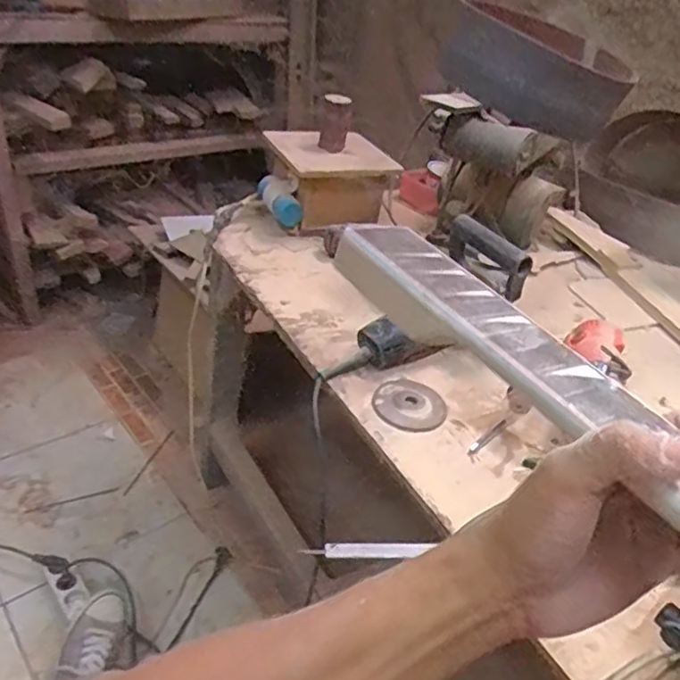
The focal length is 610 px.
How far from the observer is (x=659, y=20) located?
1223mm

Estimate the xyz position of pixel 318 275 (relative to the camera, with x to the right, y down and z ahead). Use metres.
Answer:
(-0.034, -0.101, 0.950)

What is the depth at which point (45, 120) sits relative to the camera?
159.1 cm

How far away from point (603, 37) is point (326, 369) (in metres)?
1.067

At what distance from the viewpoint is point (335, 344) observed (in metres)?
0.811

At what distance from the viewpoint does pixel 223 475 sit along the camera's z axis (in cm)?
140.9

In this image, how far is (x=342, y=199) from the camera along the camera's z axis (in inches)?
41.71

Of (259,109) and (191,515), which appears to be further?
(259,109)

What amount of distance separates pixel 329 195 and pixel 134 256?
1.099 m

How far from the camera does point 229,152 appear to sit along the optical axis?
2106 millimetres

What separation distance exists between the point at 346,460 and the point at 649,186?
908mm

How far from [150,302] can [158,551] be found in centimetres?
94.3

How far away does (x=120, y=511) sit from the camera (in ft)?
4.560

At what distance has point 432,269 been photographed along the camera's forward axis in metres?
0.390

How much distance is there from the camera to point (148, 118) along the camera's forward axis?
1.858m

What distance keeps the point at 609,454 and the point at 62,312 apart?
1.919 metres

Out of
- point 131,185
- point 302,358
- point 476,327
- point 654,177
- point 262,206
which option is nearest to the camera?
point 476,327

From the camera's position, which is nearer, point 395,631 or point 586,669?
point 395,631

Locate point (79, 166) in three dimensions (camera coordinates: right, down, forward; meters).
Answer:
(-0.757, -0.505, 1.773)

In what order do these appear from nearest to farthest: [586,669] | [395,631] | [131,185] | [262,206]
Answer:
1. [395,631]
2. [586,669]
3. [262,206]
4. [131,185]

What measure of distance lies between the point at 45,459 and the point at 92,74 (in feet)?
3.244

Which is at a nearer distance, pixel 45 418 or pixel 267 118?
pixel 45 418

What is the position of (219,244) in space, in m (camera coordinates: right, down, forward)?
(-0.201, -0.158, 1.011)
